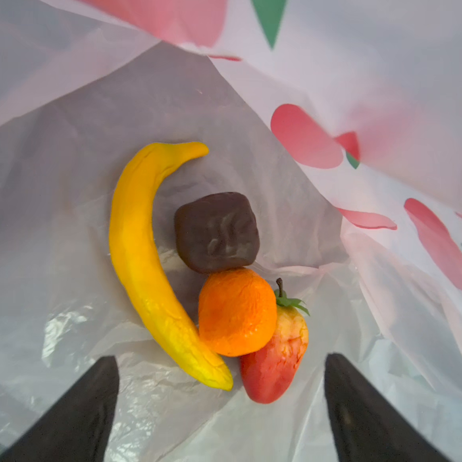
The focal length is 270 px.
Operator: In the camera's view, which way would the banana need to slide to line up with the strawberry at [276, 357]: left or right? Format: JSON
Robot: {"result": "right"}
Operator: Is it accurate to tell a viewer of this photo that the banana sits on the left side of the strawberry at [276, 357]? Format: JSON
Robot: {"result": "yes"}
